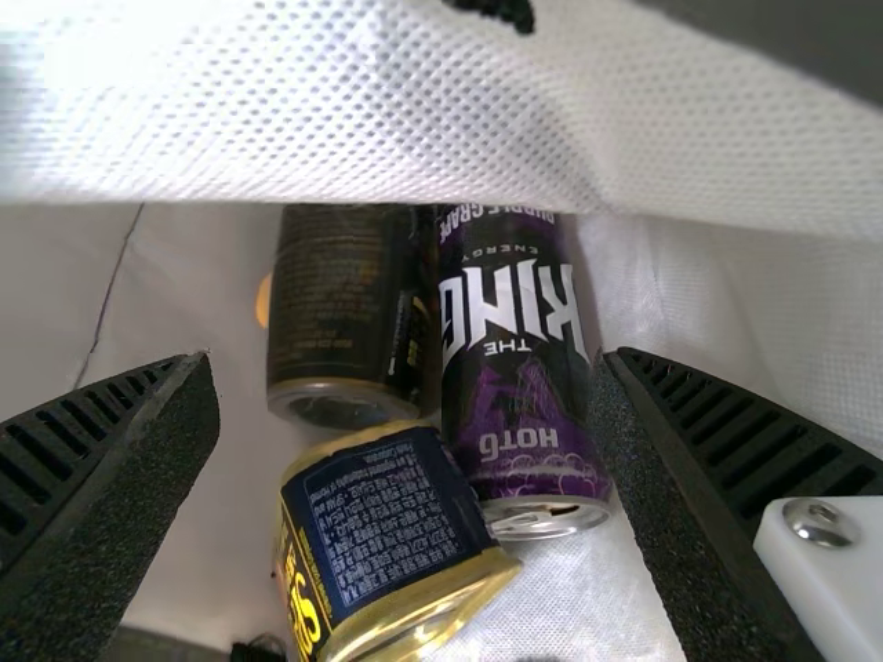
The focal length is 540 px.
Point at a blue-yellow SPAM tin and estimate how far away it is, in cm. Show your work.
Pixel: (380, 531)
Endpoints: (285, 603), (471, 489)
Span in the image = sqrt((471 - 285)^2 + (603 - 489)^2) = 218 px
True span ≈ 6.5 cm
Depth = focal length * true span / span in the image = 540 * 6.5 / 218 = 16.1 cm
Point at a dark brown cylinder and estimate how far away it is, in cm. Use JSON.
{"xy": [337, 311], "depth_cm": 21.2}
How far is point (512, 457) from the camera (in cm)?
17.0
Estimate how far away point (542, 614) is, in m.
0.20
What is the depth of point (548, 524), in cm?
18.6
